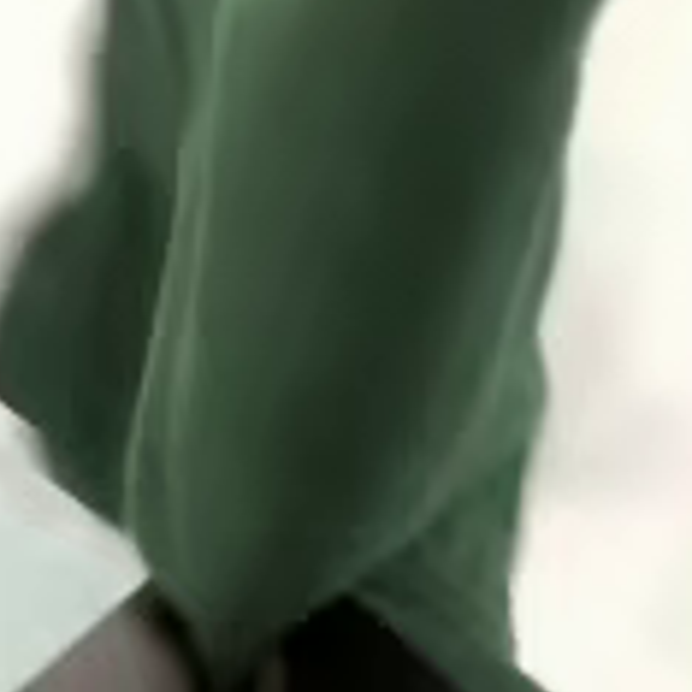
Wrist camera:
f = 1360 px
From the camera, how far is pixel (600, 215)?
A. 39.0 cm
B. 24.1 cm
A
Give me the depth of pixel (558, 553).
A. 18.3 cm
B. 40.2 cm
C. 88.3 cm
B
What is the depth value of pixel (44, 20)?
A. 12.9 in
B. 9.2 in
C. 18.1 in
C
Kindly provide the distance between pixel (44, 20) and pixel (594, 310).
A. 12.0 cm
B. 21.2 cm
B
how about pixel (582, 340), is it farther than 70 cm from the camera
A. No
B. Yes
A
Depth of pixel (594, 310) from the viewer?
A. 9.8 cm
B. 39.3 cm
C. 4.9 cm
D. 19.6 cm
B
